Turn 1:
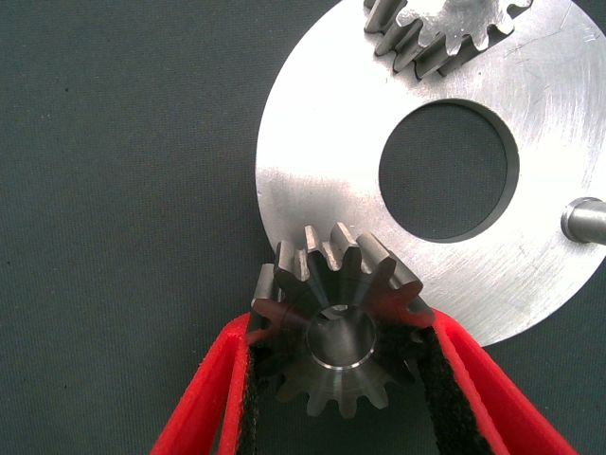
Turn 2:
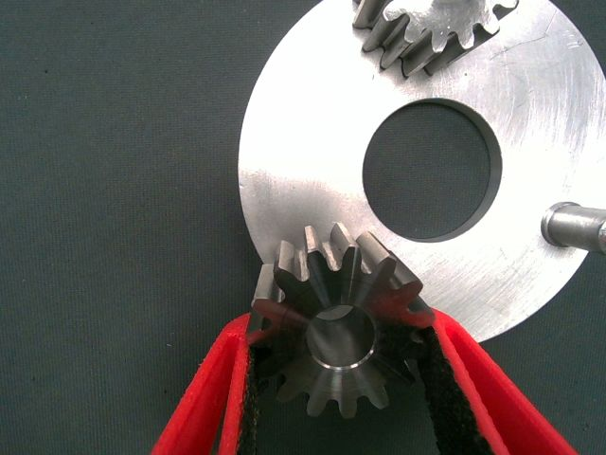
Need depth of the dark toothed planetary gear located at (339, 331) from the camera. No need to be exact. Its depth is about 89 mm.
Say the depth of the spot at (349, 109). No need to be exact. It's 125 mm away.
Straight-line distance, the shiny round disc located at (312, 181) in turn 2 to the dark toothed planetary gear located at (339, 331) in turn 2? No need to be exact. Somewhere around 58 mm.
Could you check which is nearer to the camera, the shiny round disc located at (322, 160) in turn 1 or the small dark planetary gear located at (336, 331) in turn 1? The small dark planetary gear is closer to the camera.
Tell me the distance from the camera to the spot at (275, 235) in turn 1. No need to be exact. Close to 132 mm.
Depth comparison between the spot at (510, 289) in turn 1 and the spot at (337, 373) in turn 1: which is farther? That would be the spot at (510, 289) in turn 1.
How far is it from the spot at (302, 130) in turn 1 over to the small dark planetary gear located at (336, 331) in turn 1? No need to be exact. Best guess: 71 mm.
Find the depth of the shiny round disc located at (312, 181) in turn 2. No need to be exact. It's roughly 128 mm from the lens.
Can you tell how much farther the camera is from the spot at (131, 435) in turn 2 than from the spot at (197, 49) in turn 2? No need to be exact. Approximately 22 mm.
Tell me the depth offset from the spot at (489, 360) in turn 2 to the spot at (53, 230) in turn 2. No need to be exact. Looks like 56 mm.
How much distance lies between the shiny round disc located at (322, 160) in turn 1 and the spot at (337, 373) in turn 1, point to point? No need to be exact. Just about 73 mm.
